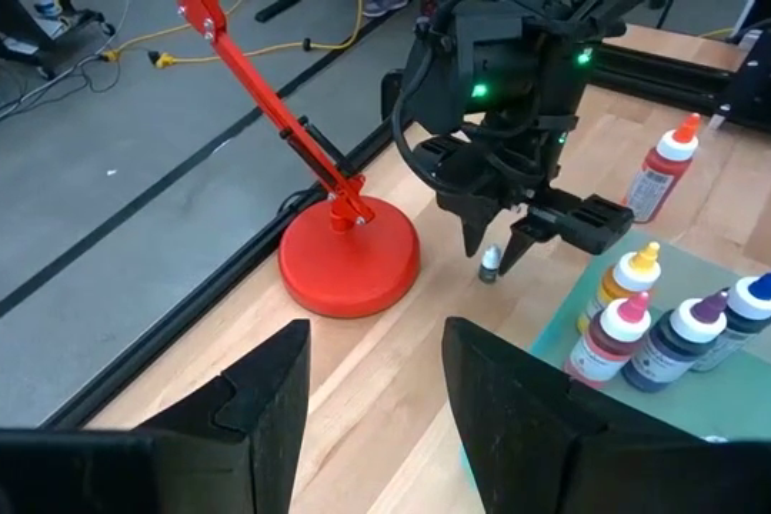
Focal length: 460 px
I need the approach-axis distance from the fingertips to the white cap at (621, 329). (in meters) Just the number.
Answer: 0.188
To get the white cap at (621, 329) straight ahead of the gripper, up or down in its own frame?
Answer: down
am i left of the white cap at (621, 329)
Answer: yes
